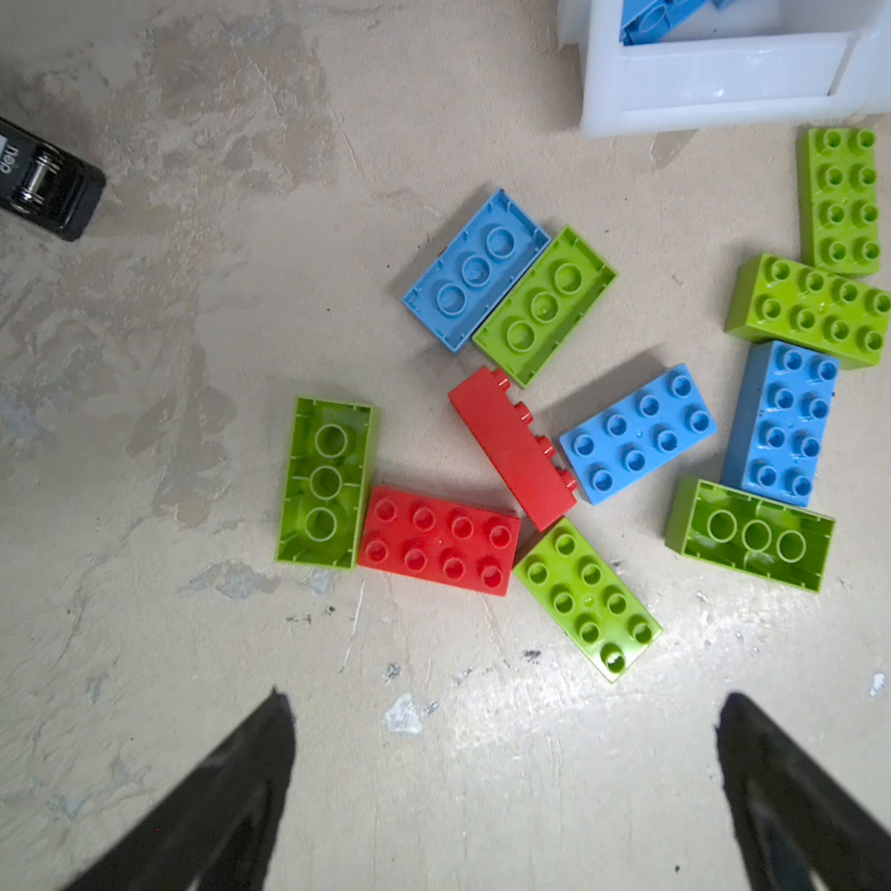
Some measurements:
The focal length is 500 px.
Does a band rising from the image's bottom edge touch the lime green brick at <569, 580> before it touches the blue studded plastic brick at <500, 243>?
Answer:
yes
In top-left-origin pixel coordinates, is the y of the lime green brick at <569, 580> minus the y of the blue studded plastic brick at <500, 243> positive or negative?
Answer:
positive
